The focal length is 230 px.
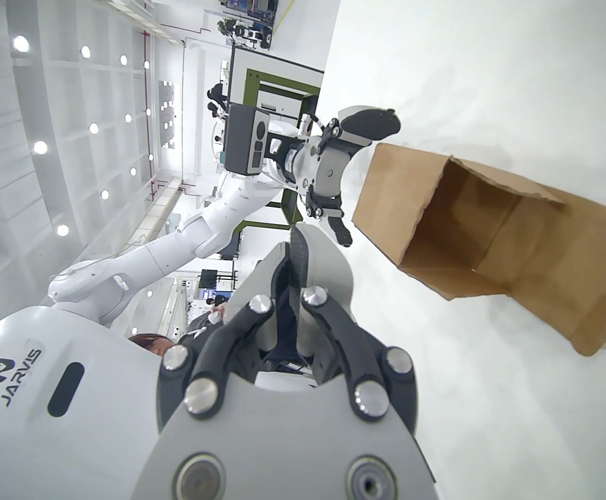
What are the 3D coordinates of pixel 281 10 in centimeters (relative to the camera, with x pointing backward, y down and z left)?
(-401.8, -438.2, 23.1)

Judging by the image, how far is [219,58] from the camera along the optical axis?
215.26 inches

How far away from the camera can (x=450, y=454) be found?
0.608 feet

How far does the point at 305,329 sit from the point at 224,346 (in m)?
0.029

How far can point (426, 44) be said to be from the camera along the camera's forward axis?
0.236 meters

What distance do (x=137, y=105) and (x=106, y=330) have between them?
746.8 cm

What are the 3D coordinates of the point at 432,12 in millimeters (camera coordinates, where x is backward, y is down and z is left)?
(-223, -253, -156)

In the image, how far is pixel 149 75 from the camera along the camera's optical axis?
561.4 centimetres

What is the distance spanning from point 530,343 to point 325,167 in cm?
23.6

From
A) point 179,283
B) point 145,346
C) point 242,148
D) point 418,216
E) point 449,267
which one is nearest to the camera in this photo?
point 418,216

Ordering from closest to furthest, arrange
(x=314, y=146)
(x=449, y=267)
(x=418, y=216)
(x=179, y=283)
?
(x=418, y=216) < (x=449, y=267) < (x=314, y=146) < (x=179, y=283)

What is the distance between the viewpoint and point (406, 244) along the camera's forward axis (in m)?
0.157

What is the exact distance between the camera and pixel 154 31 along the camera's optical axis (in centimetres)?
515.5

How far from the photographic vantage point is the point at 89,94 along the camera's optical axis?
4215mm

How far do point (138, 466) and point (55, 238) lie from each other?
545.6 centimetres

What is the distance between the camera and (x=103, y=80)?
447.6 cm

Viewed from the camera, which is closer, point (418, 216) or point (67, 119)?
point (418, 216)

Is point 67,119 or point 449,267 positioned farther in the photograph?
point 67,119

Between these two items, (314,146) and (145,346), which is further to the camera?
(145,346)

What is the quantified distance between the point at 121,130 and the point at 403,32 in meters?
7.009

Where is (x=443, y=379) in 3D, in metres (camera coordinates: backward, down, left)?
(-0.204, 0.136, -0.145)

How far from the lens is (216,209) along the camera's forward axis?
0.479m

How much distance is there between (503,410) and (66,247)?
5.957 m
